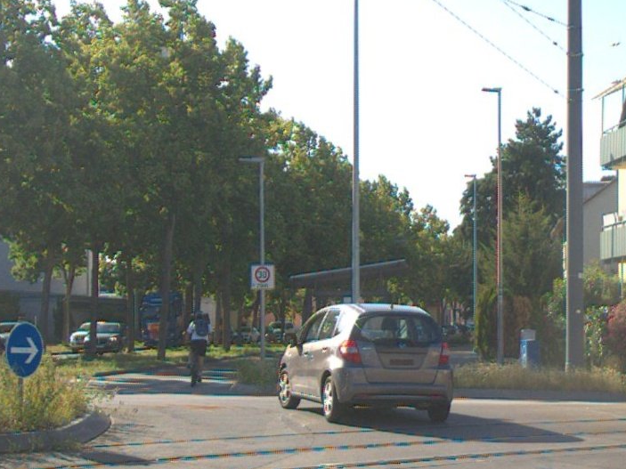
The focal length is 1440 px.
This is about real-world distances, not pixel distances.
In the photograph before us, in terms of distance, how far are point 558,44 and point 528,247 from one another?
48.3 m

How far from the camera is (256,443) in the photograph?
16108 millimetres

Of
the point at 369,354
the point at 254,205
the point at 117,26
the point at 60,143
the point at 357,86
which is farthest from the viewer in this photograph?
the point at 254,205

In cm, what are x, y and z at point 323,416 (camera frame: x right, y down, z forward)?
(15, 240, 1976)

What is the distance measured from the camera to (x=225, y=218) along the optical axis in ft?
203

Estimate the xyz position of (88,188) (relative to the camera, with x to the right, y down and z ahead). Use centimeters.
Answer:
(-755, -146, 4927)

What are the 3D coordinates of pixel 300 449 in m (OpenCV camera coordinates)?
(-0.14, 2.28, 15.89)

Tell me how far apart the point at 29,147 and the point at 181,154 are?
7783 mm

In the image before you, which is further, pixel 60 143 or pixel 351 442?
pixel 60 143

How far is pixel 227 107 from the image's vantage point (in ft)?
178

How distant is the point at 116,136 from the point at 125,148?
0.51 meters

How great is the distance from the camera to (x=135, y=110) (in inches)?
2117

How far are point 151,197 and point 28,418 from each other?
37.6 m

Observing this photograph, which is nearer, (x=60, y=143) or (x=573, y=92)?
(x=573, y=92)

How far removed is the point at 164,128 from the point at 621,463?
38178 mm

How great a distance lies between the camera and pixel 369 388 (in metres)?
18.3

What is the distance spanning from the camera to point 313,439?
55.0ft

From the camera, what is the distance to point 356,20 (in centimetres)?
3101

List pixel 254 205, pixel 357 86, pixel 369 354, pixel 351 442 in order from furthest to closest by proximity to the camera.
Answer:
pixel 254 205 > pixel 357 86 > pixel 369 354 > pixel 351 442

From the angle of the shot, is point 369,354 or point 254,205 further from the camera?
point 254,205

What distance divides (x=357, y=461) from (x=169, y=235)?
40198 mm

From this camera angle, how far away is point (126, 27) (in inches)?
2068

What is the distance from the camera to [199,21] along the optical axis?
54053mm
